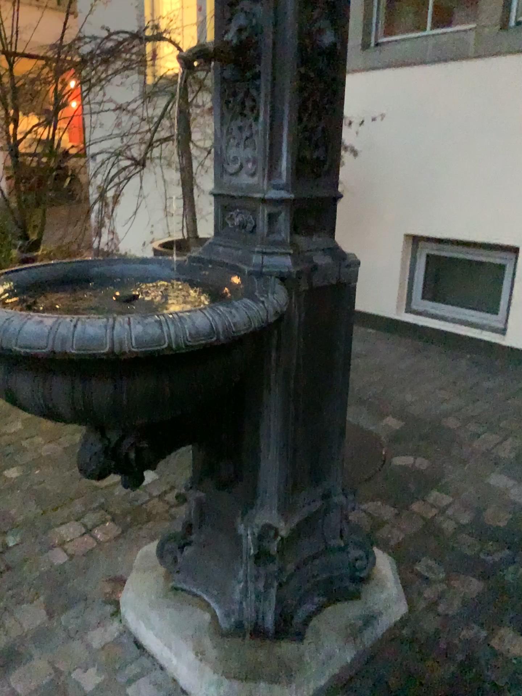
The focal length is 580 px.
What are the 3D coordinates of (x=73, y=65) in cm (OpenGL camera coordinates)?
(-88, 129, -272)

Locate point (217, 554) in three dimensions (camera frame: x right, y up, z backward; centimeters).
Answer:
(-12, -58, -157)

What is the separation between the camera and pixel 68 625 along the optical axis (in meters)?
1.64

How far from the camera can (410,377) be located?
328cm

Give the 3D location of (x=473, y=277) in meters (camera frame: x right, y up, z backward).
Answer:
(1.35, 0.40, -3.66)

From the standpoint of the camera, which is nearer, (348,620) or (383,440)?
(348,620)

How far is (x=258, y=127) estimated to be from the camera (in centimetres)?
123

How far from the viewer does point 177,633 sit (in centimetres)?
147

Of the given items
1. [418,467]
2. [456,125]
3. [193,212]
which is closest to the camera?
[418,467]

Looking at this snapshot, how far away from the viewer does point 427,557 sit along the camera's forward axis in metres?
1.87

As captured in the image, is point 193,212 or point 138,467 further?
point 193,212

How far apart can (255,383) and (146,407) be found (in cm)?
36

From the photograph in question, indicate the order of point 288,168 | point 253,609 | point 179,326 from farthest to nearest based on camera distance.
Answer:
point 253,609 → point 288,168 → point 179,326

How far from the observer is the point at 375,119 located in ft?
12.6

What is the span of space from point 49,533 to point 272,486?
1.02 m

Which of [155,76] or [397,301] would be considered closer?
[155,76]

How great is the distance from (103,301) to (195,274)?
0.22 meters

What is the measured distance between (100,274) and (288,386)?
516 millimetres

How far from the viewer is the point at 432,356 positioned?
362cm

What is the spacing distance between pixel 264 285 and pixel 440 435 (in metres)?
1.79

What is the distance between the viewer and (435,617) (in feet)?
5.38

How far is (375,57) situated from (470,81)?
69 centimetres

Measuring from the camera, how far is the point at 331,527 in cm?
161
